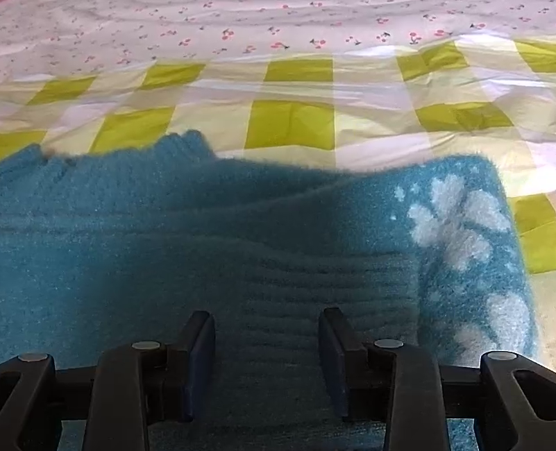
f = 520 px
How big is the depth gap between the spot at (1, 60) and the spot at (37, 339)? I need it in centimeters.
43.6
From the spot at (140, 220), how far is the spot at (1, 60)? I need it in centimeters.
54.2
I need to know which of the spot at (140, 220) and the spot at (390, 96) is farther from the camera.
spot at (390, 96)
